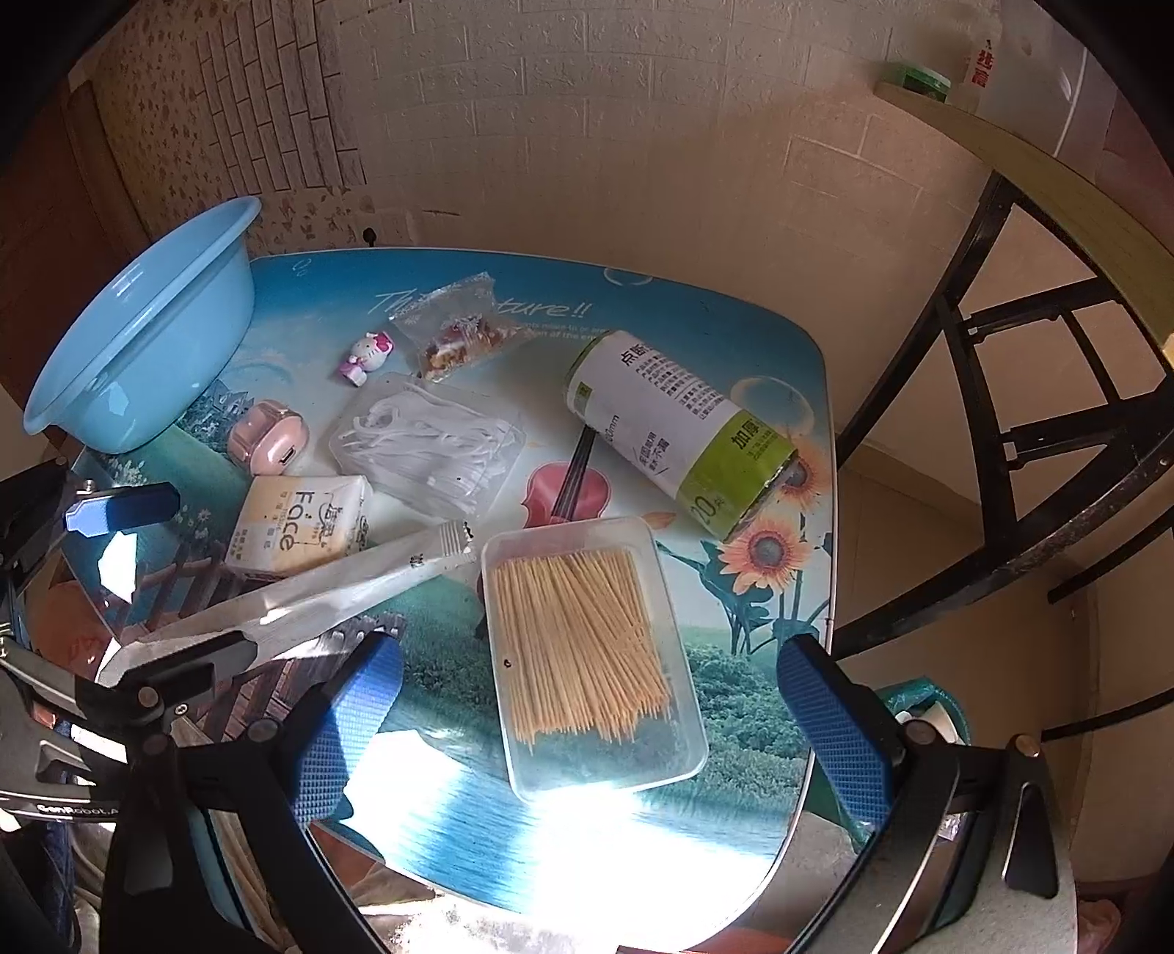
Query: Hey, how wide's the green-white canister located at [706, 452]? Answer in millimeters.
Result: About 43 mm.
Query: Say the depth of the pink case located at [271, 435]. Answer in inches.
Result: About 7.1 in.
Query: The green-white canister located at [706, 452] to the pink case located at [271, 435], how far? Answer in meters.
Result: About 0.201 m.
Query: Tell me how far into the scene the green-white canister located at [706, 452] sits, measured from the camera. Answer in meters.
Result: About 0.158 m.
